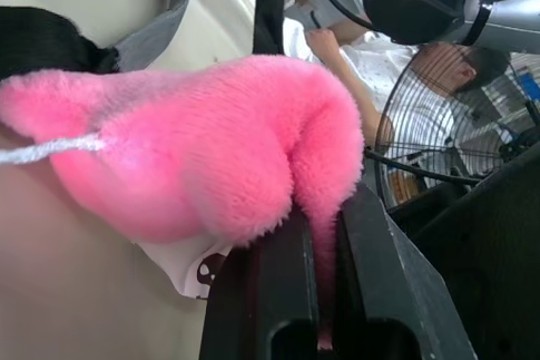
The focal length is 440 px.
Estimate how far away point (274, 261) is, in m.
0.063
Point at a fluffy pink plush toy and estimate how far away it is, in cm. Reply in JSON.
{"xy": [212, 151], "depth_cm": 6.9}
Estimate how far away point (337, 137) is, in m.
0.076
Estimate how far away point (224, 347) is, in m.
0.059
